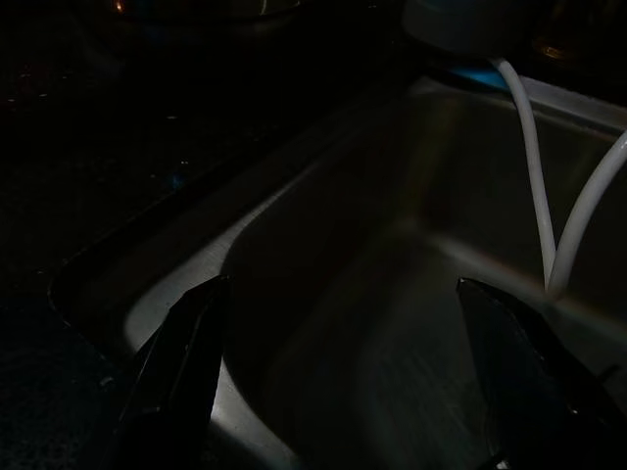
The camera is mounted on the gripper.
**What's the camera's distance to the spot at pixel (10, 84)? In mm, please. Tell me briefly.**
234 mm or so.

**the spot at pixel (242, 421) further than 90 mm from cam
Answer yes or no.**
yes

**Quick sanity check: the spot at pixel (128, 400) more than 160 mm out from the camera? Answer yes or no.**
no

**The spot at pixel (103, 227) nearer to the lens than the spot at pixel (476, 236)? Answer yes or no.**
yes

